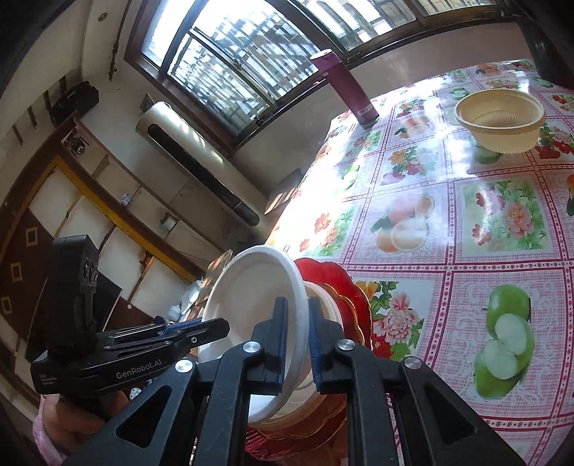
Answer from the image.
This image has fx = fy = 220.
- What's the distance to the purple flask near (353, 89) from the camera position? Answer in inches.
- Approximately 16.8 inches.
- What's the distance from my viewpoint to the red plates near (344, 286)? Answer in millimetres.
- About 180 millimetres.
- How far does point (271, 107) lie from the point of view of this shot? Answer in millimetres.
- 1459 millimetres or so.
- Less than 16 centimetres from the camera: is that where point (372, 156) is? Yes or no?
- No.
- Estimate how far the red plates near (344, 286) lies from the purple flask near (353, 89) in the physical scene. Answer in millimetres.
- ~499 millimetres
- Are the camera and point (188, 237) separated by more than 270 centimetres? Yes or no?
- No.
